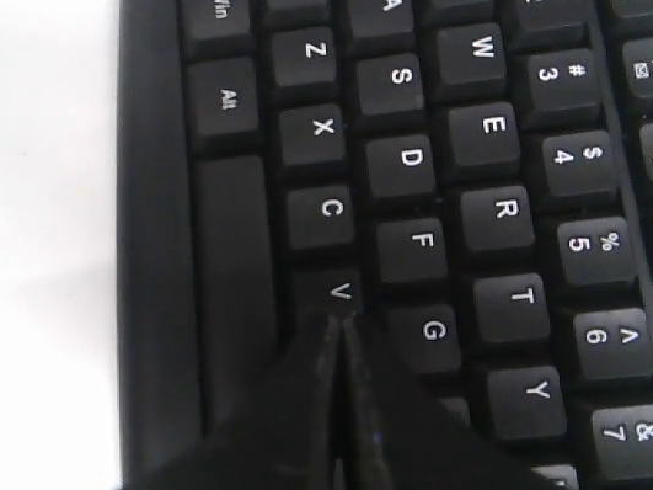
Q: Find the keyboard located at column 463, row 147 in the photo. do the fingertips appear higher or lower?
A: lower
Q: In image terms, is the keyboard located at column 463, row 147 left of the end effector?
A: no
